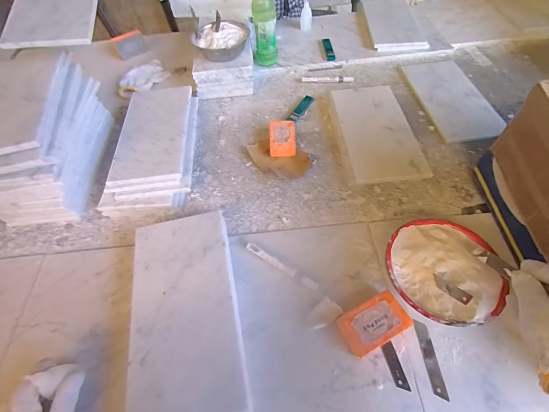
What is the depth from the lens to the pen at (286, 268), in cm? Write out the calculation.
Opposite edges: (246, 244), (318, 288)
True size across the view: about 14.4 cm
Size in the image = sqrt((318 - 246)^2 + (288 - 244)^2) = 84 px
Focal length: about 290 px
Distance from the camera = focal length * true size / size in the image = 290 * 14.4 / 84 = 49.7 cm
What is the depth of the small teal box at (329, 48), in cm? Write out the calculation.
Opposite edges: (325, 38), (332, 61)
True size across the view: about 7.4 cm
Size in the image = sqrt((332 - 325)^2 + (61 - 38)^2) = 24 px
Distance from the camera = focal length * true size / size in the image = 290 * 7.4 / 24 = 89.4 cm
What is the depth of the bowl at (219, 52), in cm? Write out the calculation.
Opposite edges: (190, 39), (247, 38)
True size across the view: about 15.1 cm
Size in the image = sqrt((247 - 190)^2 + (39 - 38)^2) = 57 px
Distance from the camera = focal length * true size / size in the image = 290 * 15.1 / 57 = 76.8 cm
